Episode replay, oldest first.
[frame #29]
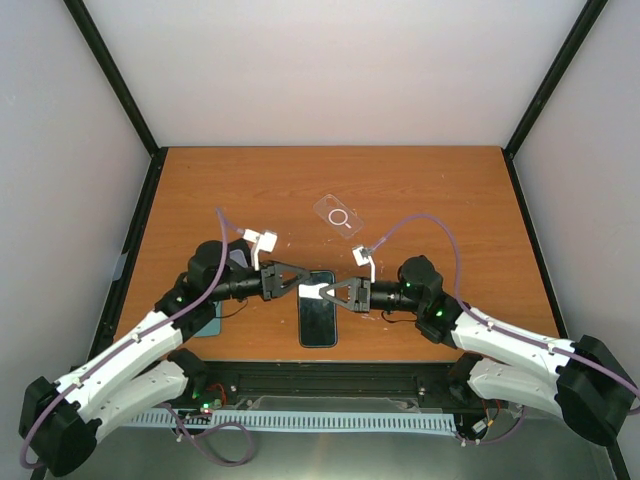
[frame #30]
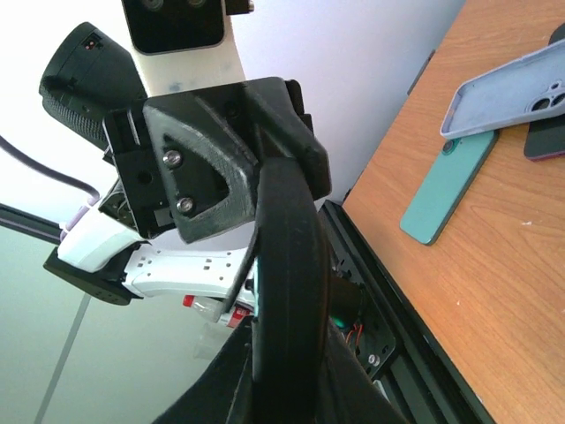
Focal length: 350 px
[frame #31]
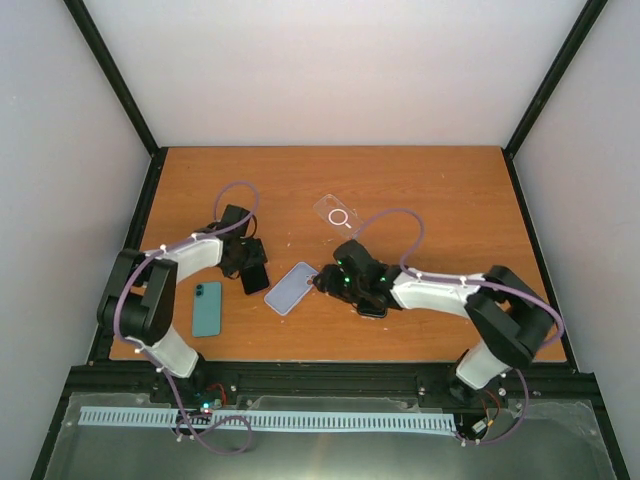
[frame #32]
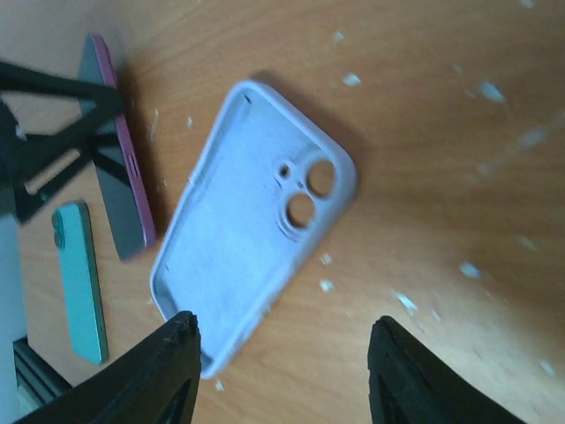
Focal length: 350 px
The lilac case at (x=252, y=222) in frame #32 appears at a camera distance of 6.7 inches.
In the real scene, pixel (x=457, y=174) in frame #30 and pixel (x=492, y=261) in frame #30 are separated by 4.5 inches, point to point.
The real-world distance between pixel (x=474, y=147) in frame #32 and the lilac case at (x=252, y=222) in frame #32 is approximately 4.0 inches.
